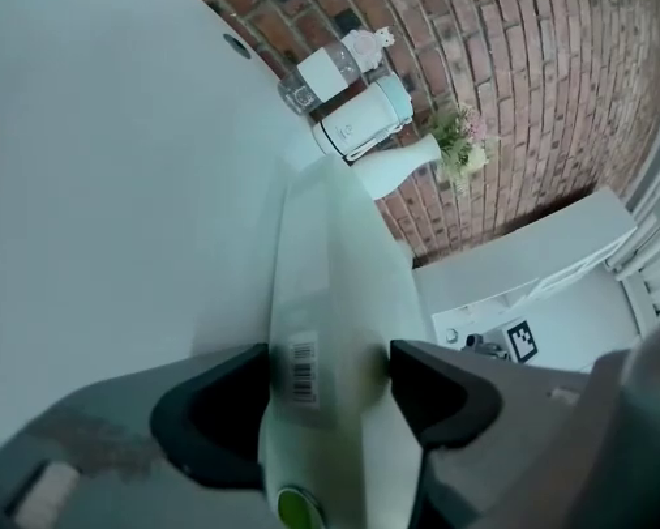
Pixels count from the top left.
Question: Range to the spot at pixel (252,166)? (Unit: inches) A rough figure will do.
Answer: 6in

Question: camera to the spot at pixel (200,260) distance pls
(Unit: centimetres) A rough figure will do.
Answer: 10cm

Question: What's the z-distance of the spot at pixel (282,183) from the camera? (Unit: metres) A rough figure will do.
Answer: 0.19m

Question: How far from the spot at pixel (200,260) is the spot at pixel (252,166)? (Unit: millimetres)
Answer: 106mm

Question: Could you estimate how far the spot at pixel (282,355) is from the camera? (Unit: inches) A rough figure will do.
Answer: 4in

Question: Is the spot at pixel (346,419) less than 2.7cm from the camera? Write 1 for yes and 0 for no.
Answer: 0

